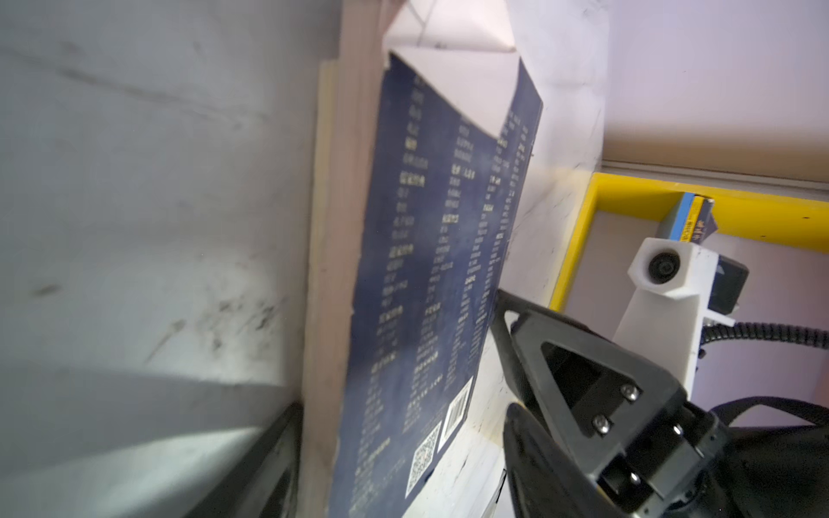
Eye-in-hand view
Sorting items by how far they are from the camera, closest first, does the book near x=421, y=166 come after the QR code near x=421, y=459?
no
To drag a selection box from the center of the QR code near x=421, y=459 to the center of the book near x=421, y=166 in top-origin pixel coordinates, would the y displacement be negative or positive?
negative
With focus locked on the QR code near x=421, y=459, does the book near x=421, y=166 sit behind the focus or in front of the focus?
in front of the focus
